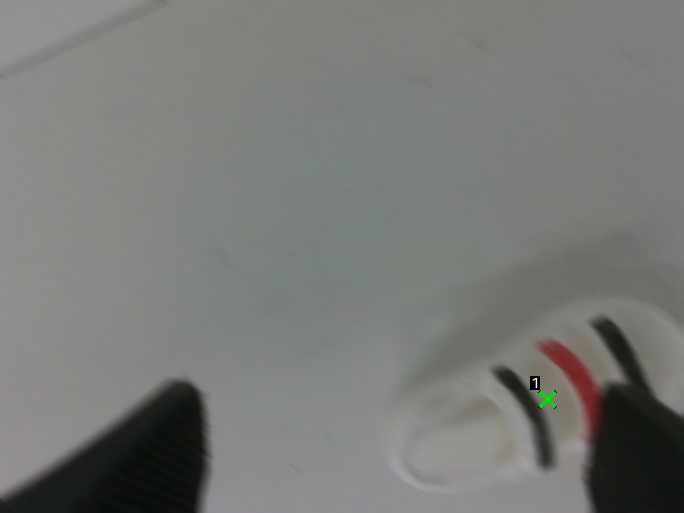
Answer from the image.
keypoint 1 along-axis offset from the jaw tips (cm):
11.8
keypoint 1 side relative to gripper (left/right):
right
